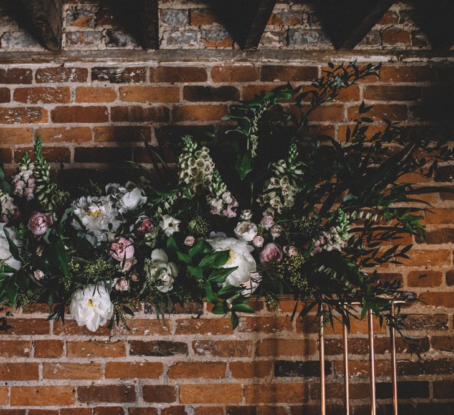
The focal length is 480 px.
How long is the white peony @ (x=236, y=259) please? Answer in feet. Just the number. 0.5
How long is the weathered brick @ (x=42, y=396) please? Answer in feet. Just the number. 0.8
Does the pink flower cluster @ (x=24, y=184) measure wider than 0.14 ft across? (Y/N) Y
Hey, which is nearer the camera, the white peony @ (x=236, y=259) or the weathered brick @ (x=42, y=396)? white peony
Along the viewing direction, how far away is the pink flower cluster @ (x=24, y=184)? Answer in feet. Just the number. 4.8
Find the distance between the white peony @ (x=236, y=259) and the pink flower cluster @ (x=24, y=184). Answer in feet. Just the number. 2.3
